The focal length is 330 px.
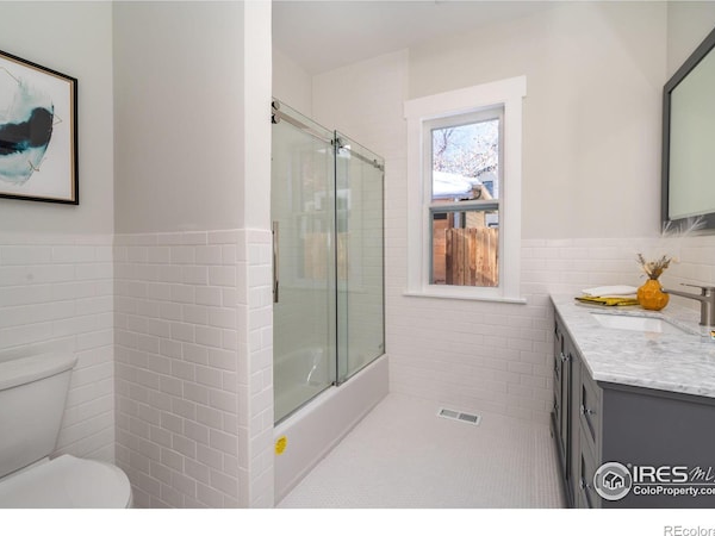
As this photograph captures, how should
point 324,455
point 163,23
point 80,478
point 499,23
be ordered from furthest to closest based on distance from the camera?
point 499,23 > point 324,455 > point 163,23 > point 80,478

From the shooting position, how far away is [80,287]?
5.09ft

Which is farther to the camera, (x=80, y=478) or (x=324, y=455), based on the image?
(x=324, y=455)

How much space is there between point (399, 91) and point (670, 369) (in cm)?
247

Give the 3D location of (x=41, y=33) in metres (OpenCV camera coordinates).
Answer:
(-1.34, -0.99, 1.42)

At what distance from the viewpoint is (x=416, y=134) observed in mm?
2578

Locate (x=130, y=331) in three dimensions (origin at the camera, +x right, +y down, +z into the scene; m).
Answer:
(-1.10, 0.31, 1.62)

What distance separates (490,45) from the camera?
233cm

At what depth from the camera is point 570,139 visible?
83.5 inches

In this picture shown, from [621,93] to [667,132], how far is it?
0.36 metres

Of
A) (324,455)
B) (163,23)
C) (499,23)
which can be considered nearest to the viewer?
(163,23)

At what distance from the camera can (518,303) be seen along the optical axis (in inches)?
90.0

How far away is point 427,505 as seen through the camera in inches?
60.6

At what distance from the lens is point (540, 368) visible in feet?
7.39

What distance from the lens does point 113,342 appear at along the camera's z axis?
1.68 meters

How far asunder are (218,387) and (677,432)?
56.2 inches

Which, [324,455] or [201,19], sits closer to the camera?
[201,19]

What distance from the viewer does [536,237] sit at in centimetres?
224

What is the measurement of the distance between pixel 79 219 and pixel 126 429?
1.03m

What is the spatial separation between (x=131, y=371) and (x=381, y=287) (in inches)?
69.0

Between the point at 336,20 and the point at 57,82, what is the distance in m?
1.68

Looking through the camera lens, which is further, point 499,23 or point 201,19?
point 499,23

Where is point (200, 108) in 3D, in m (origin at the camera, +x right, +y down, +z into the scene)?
(-0.64, -0.65, 1.35)
